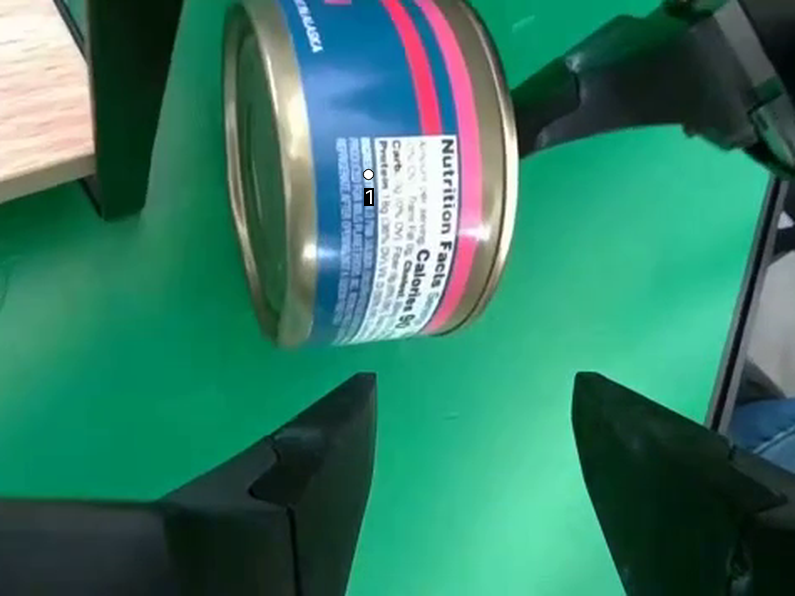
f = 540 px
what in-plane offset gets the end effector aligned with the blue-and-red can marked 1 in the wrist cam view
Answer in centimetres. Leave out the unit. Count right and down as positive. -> -1.7, -4.4
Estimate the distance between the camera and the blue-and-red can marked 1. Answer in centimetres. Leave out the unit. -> 9.3
